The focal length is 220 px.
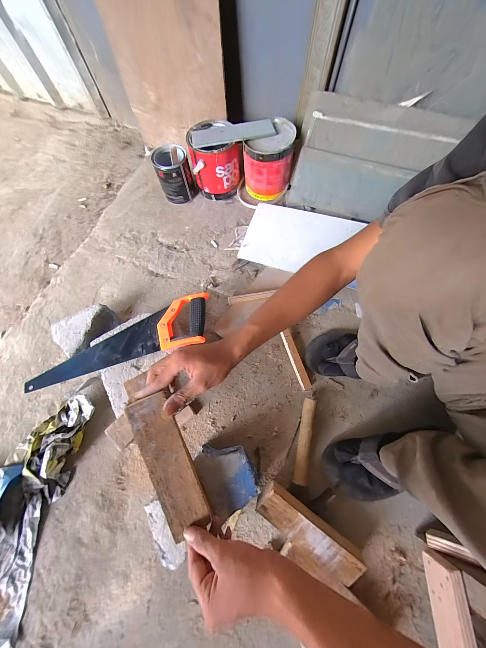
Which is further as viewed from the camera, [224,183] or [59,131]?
[59,131]

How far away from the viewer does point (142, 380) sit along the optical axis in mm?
413

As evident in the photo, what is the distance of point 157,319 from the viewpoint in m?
0.519

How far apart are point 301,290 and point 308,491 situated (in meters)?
0.416

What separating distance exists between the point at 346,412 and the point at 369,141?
0.730 meters

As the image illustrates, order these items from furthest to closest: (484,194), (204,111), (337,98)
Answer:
(204,111)
(337,98)
(484,194)

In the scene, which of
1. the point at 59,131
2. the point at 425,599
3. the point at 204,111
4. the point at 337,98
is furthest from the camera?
the point at 59,131

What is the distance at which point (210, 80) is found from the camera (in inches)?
25.19

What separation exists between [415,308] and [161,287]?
1.992 ft

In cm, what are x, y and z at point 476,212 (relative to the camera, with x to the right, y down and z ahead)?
(15.2, -7.2, 14.2)

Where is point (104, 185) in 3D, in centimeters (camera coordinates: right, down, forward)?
(-52.9, -52.9, 82.9)

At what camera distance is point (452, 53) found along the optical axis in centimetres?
50.0

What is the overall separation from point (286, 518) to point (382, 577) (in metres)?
0.219

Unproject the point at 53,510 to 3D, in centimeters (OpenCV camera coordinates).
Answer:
(-39.7, 38.9, 45.4)

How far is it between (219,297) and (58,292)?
478 mm

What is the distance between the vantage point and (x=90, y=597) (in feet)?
1.342

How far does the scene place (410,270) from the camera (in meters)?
0.162

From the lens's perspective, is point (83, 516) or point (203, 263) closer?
point (83, 516)

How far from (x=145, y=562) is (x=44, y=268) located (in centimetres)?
85.2

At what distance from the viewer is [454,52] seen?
1.632ft

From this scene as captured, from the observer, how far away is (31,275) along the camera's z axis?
0.716 meters

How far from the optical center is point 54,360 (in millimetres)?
574

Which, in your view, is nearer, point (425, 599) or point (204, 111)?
point (425, 599)
